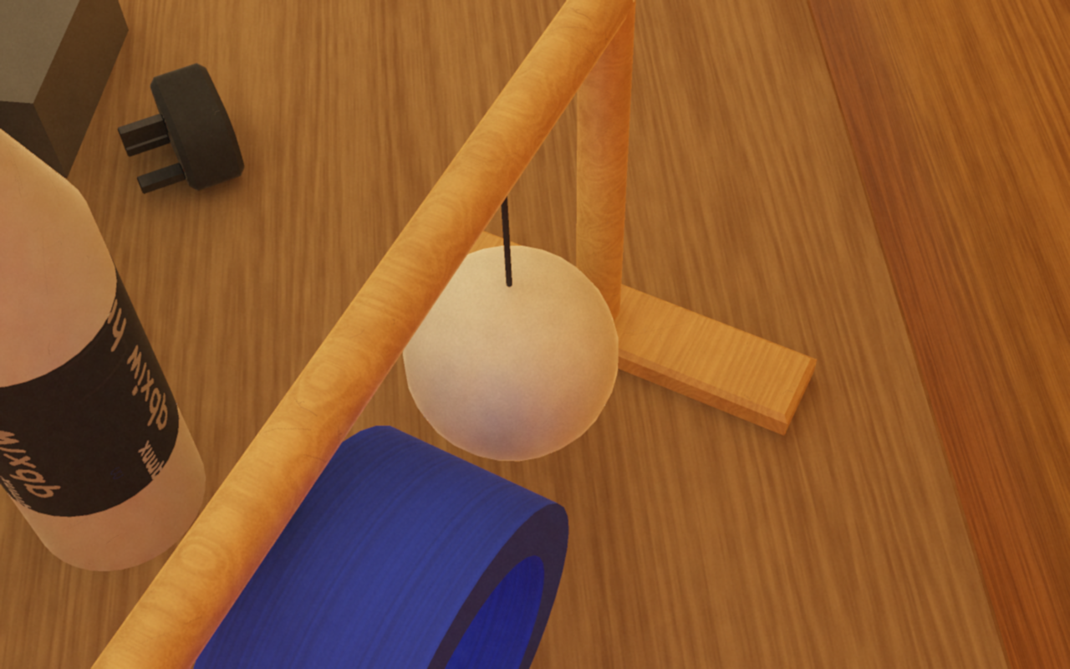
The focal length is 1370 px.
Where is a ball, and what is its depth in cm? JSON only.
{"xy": [514, 355], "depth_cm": 39.2}
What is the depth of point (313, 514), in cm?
30.6
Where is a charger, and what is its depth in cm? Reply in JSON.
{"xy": [186, 131], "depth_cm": 52.9}
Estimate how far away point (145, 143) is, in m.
0.559
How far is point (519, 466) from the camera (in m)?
0.482
